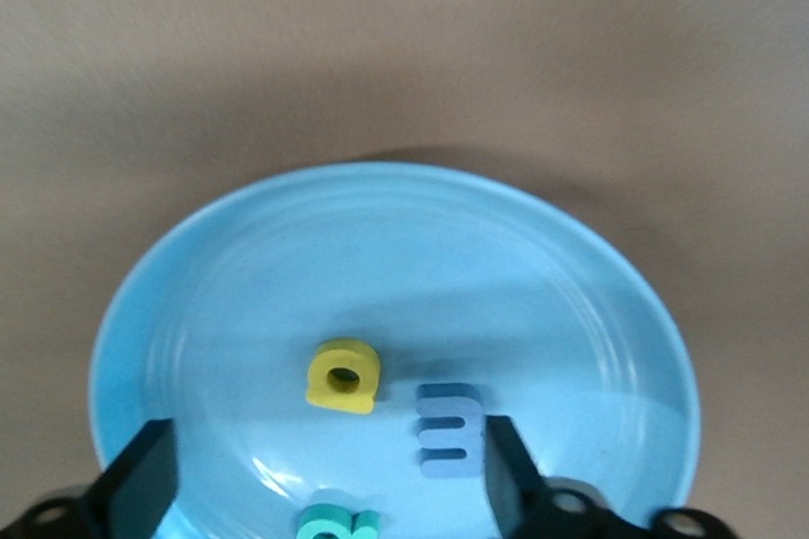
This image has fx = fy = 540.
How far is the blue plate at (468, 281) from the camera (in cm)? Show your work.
True span: about 18.3 cm
Opposite edges: (94, 358), (688, 358)
Span in pixels = 688 - 94 = 594 px
Distance from the camera = focal length * true span / span in pixels = 540 * 18.3 / 594 = 16.6 cm
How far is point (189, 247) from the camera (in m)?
0.165
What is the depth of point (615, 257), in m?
0.150
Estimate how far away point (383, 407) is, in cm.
19.6
